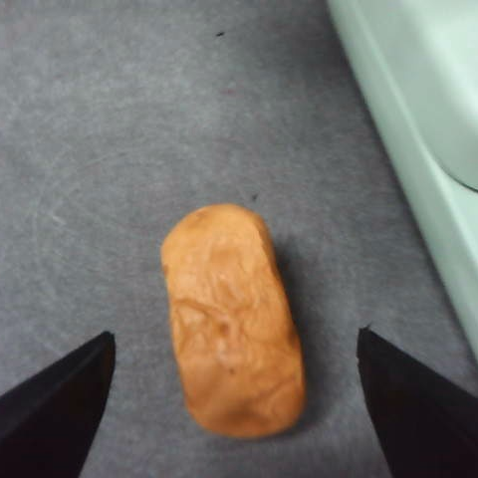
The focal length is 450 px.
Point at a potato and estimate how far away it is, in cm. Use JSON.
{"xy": [235, 341], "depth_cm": 16.0}
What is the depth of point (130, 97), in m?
0.26
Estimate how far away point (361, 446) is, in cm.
19.4
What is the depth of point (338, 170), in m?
0.24
